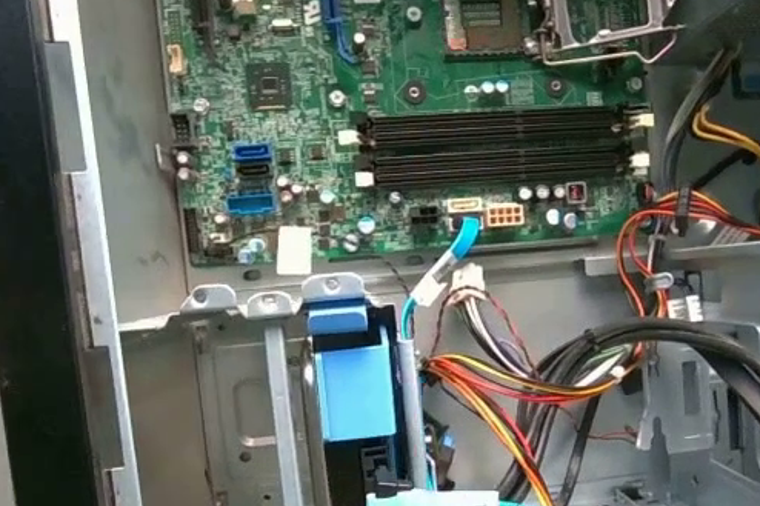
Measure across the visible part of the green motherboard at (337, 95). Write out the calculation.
Actual size ≈ 24.5 cm
Opposite edges: (171, 103), (641, 81)
Size in the image = √((641 - 171)² + (103 - 81)²) = 471 px
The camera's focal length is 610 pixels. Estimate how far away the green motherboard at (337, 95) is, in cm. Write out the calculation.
Depth = focal length × actual size / size in the image = 610 × 24.5 / 471 = 31.7 cm
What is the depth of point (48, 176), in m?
0.148
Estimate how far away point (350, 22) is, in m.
0.311
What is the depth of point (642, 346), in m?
0.299
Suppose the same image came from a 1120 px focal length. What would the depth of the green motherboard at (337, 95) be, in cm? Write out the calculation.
Depth = focal length × actual size / size in the image = 1120 × 24.5 / 471 = 58.3 cm
